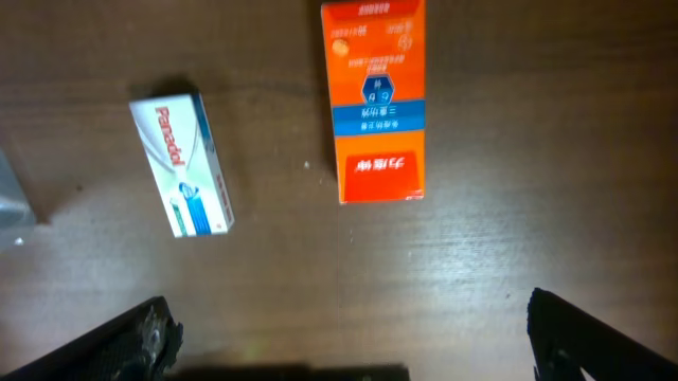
- What is the real-world size of the box at pixel [171, 120] at its longest? A rough figure will do. Don't use digits.
- twelve centimetres
- How wide do my fingers need to spread to hold the box at pixel [171, 120]? A rough figure will do. Don't use digits.
- five centimetres
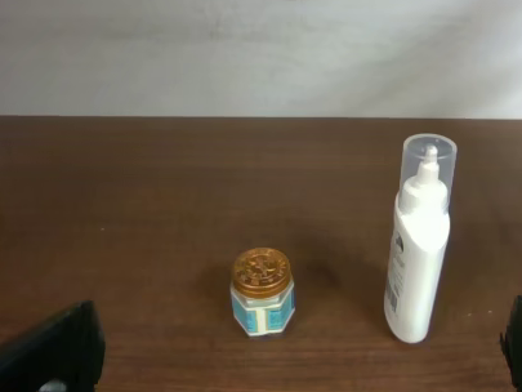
- How wide do my fingers need to spread to hold the gold lid at pixel [262, 276]? A rough figure will do. Don't use digits.
- four centimetres
